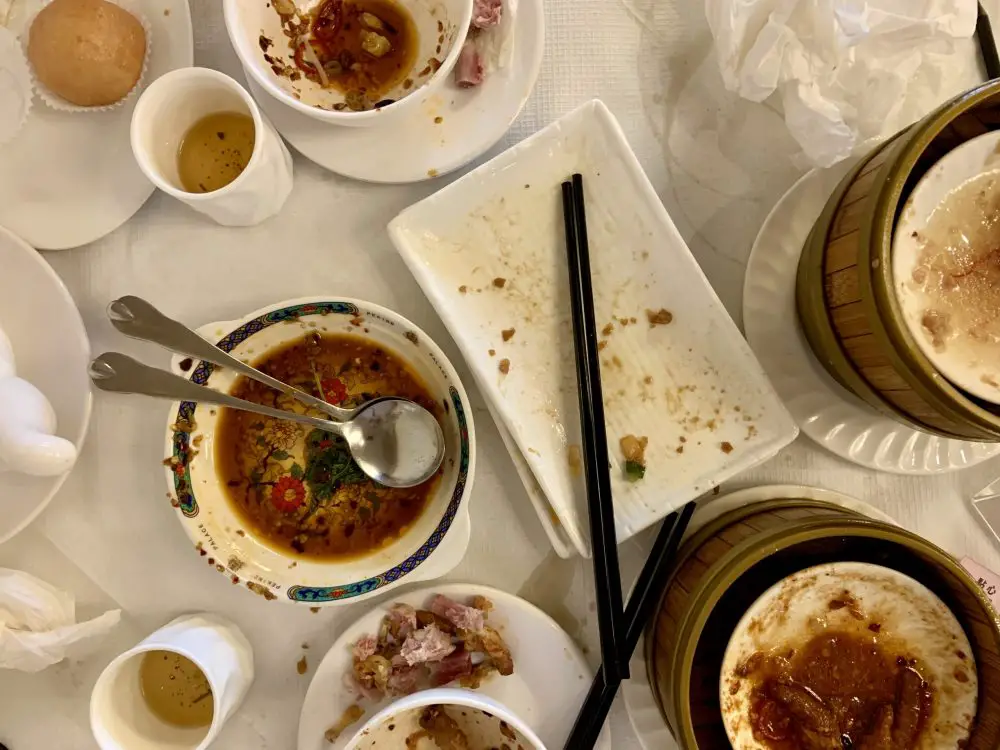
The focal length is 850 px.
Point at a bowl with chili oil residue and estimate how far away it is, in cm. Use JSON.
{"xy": [308, 472], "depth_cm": 46.1}
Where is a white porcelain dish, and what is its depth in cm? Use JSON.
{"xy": [629, 281], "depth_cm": 45.7}
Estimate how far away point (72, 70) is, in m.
0.43
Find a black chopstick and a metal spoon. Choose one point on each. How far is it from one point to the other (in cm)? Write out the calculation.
Black chopstick: at (594, 434), depth ≈ 43.0 cm
Metal spoon: at (366, 433), depth ≈ 44.4 cm
Offset in the image plane ≈ 11.8 cm
Depth offset = 44.4 − 43.0 = 1.4 cm
Total distance = √(offset in the image plane² + depth offset²) = √(11.8² + 1.4²) = 11.9 cm
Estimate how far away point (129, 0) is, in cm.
44.7
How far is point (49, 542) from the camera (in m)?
0.46
